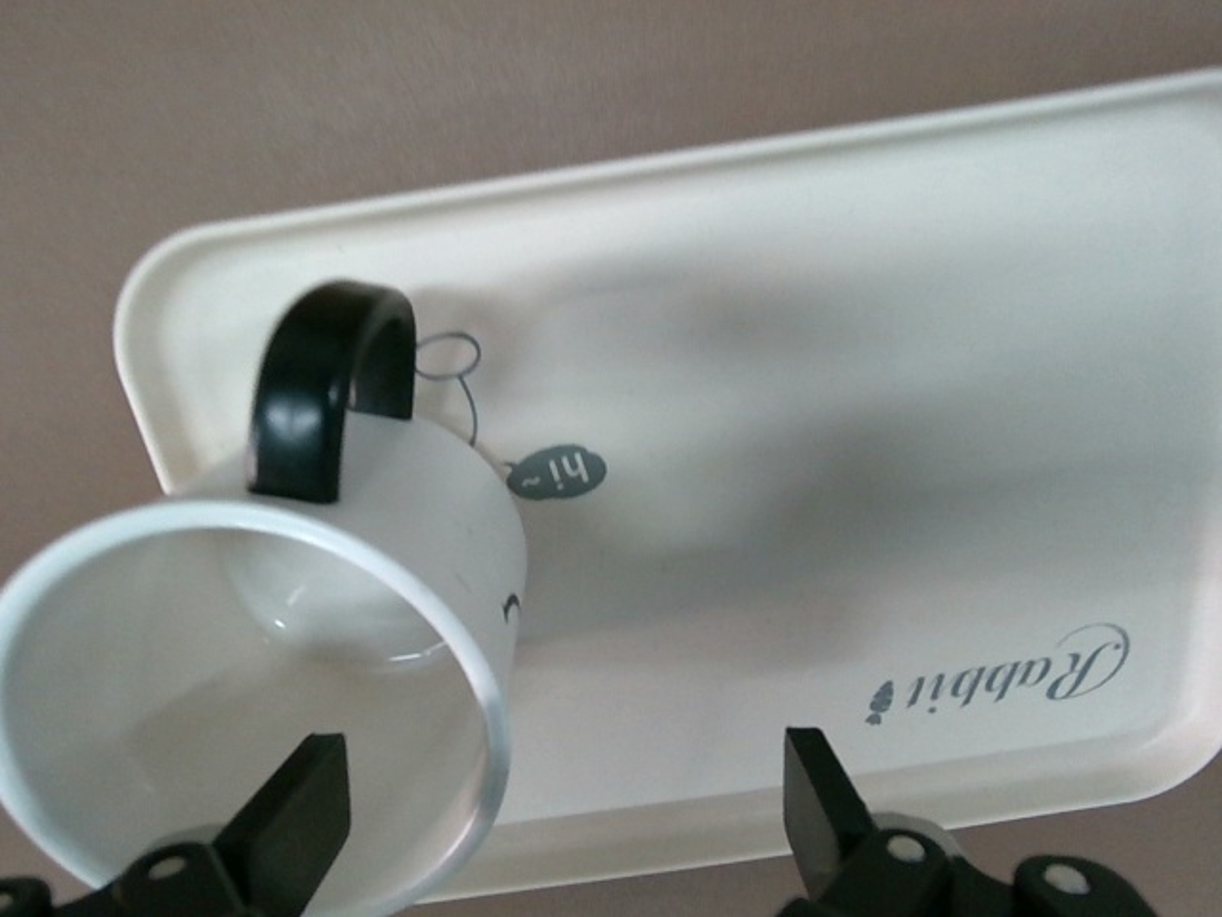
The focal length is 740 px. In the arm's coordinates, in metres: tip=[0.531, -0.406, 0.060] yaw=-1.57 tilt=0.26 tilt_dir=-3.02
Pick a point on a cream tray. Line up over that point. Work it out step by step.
Cream tray: at (860, 383)
Spot straight below the gripper: (575, 594)
Gap right in the picture ≈ 0.083 m
Gap up in the picture ≈ 0.064 m
Picture right, in the arm's axes = (cos(yaw), sin(yaw)) = (cos(-1.57), sin(-1.57)) = (0.001, -1.000)
Picture up, in the arm's axes = (-sin(yaw), cos(yaw)) = (1.000, 0.001)
Move = gap right · picture right + gap up · picture up = 0.083 · (0.001, -1.000) + 0.064 · (1.000, 0.001) = (0.064, -0.083) m
Goal = tip + move = (0.531, -0.406) + (0.064, -0.083) = (0.595, -0.489) m
Distance to move = √(0.064² + (-0.083)²) = 0.105 m
Lined up already (within 0.02 m)? 0.105 ≥ 0.02, so no
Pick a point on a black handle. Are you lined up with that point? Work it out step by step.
Black handle: at (329, 383)
Spot straight below the gripper: (575, 594)
Gap right in the picture ≈ -0.040 m
Gap up in the picture ≈ 0.084 m
Picture right, in the arm's axes = (cos(yaw), sin(yaw)) = (cos(-1.57), sin(-1.57)) = (0.001, -1.000)
Picture up, in the arm's axes = (-sin(yaw), cos(yaw)) = (1.000, 0.001)
Move = gap right · picture right + gap up · picture up = -0.040 · (0.001, -1.000) + 0.084 · (1.000, 0.001) = (0.084, 0.040) m
Goal = tip + move = (0.531, -0.406) + (0.084, 0.040) = (0.615, -0.366) m
Distance to move = √(0.084² + 0.040²) = 0.093 m
Lined up (within 0.02 m)? 0.093 ≥ 0.02, so no
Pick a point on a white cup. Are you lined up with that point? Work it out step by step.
White cup: at (289, 631)
Spot straight below the gripper: (575, 594)
Gap right in the picture ≈ -0.082 m
Gap up in the picture ≈ 0.000 m
Picture right, in the arm's axes = (cos(yaw), sin(yaw)) = (cos(-1.57), sin(-1.57)) = (0.001, -1.000)
Picture up, in the arm's axes = (-sin(yaw), cos(yaw)) = (1.000, 0.001)
Move = gap right · picture right + gap up · picture up = -0.082 · (0.001, -1.000) + 0.000 · (1.000, 0.001) = (0.000, 0.082) m
Goal = tip + move = (0.531, -0.406) + (0.000, 0.082) = (0.531, -0.324) m
Distance to move = √(0.000² + 0.082²) = 0.082 m
Lined up (within 0.02 m)? 0.082 ≥ 0.02, so no
